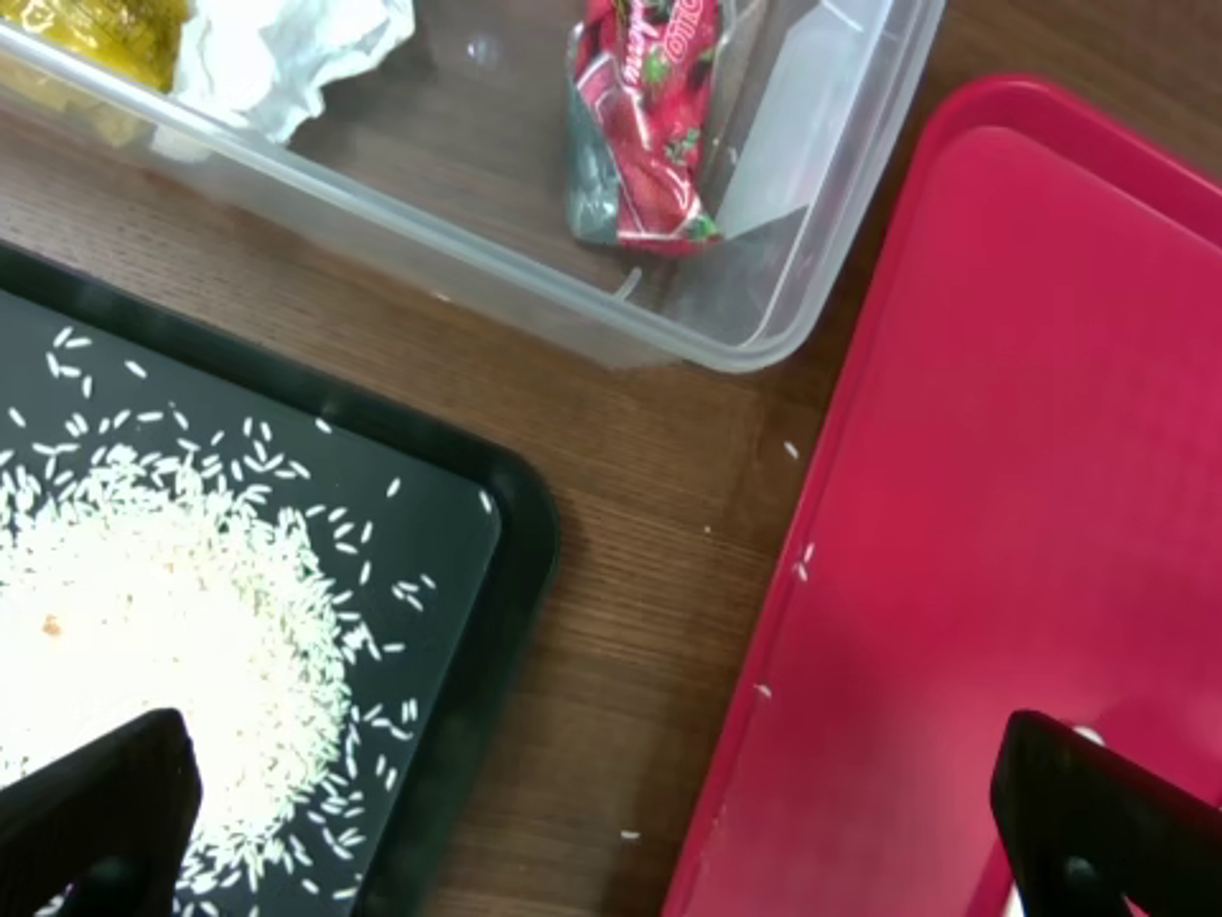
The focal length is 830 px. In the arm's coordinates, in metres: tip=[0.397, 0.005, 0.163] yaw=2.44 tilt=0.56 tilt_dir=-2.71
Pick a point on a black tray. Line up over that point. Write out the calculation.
Black tray: at (477, 546)
Going straight down, the gripper lands at: (458, 589)
Error right in the image ≈ 0.005 m
Error up in the image ≈ 0.014 m
Image right, in the arm's axes = (cos(yaw), sin(yaw)) = (cos(2.44), sin(2.44)) = (-0.764, 0.645)
Image up, in the arm's axes = (-sin(yaw), cos(yaw)) = (-0.645, -0.764)
Move = error right × image right + error up × image up = 0.005 × (-0.764, 0.645) + 0.014 × (-0.645, -0.764) = (-0.013, -0.007) m
New position = tip + move = (0.397, 0.005) + (-0.013, -0.007) = (0.384, -0.002) m
Length of the move = √((-0.013)² + (-0.007)²) = 0.015 m
Already lined up (within 0.02 m)? 0.015 < 0.02, so yes
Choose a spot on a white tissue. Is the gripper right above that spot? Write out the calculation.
White tissue: at (299, 49)
Going straight down, the gripper lands at: (458, 589)
Error right in the image ≈ -0.048 m
Error up in the image ≈ 0.150 m
Image right, in the arm's axes = (cos(yaw), sin(yaw)) = (cos(2.44), sin(2.44)) = (-0.764, 0.645)
Image up, in the arm's axes = (-sin(yaw), cos(yaw)) = (-0.645, -0.764)
Move = error right × image right + error up × image up = -0.048 × (-0.764, 0.645) + 0.150 × (-0.645, -0.764) = (-0.060, -0.146) m
New position = tip + move = (0.397, 0.005) + (-0.060, -0.146) = (0.337, -0.141) m
Length of the move = √((-0.060)² + (-0.146)²) = 0.158 m
Lined up (within 0.02 m)? 0.158 ≥ 0.02, so no
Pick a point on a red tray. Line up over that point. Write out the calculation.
Red tray: at (1111, 459)
Going straight down, the gripper lands at: (458, 589)
Error right in the image ≈ 0.258 m
Error up in the image ≈ 0.046 m
Image right, in the arm's axes = (cos(yaw), sin(yaw)) = (cos(2.44), sin(2.44)) = (-0.764, 0.645)
Image up, in the arm's axes = (-sin(yaw), cos(yaw)) = (-0.645, -0.764)
Move = error right × image right + error up × image up = 0.258 × (-0.764, 0.645) + 0.046 × (-0.645, -0.764) = (-0.227, 0.131) m
New position = tip + move = (0.397, 0.005) + (-0.227, 0.131) = (0.170, 0.136) m
Length of the move = √((-0.227)² + 0.131²) = 0.262 m
Already lined up (within 0.02 m)? 0.262 ≥ 0.02, so no
